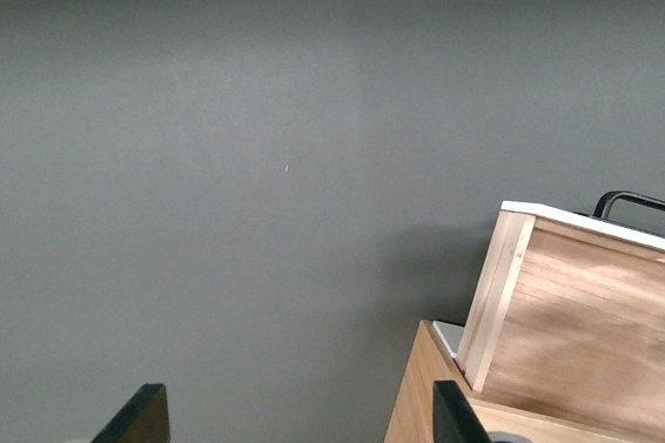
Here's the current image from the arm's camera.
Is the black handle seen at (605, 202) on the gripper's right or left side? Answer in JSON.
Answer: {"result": "right"}
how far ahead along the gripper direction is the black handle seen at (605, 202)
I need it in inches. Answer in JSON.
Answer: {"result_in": 9.9}
